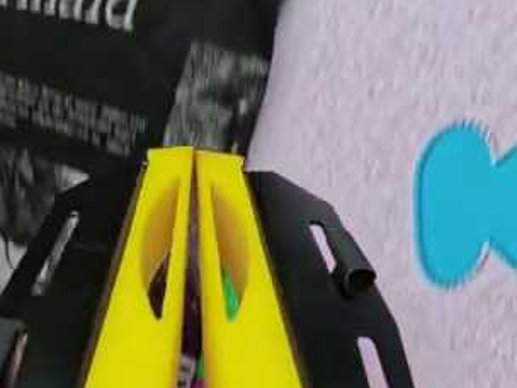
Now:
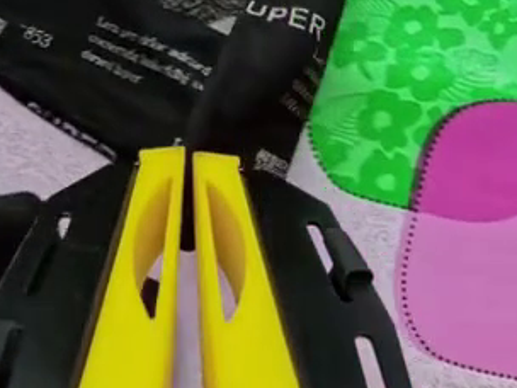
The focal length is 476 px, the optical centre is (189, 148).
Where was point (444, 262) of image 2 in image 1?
out of view
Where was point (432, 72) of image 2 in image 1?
hidden
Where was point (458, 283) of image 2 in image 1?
out of view
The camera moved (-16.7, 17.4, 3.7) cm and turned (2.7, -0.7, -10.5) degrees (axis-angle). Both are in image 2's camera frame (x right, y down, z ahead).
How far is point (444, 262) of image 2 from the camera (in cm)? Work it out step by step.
Same point in image 1: out of view, so can't triangulate
Depth ~ 20.7 cm
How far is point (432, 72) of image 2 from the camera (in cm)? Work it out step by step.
Same point in image 1: hidden, so can't triangulate
Depth ~ 22.3 cm
